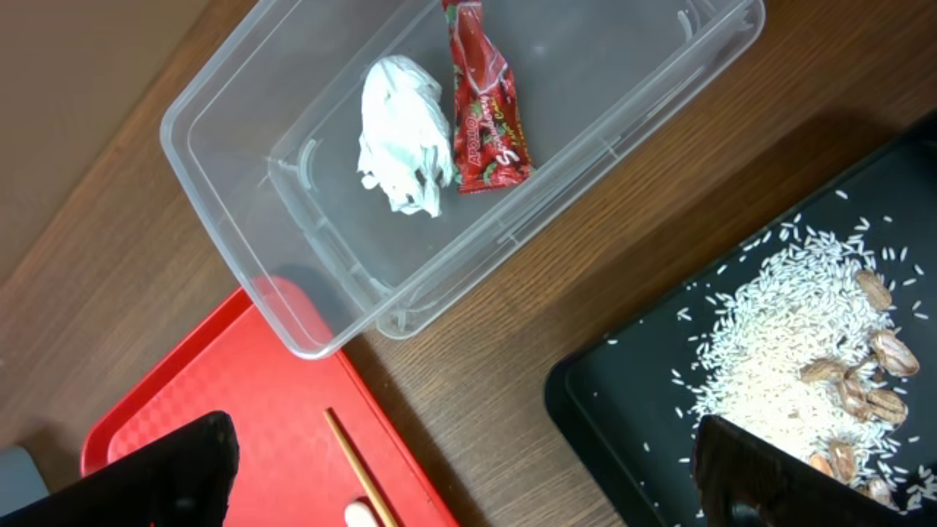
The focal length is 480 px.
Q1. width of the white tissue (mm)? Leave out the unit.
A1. 61

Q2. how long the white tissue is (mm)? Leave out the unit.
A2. 101

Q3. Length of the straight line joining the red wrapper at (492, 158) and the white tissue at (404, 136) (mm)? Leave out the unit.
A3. 62

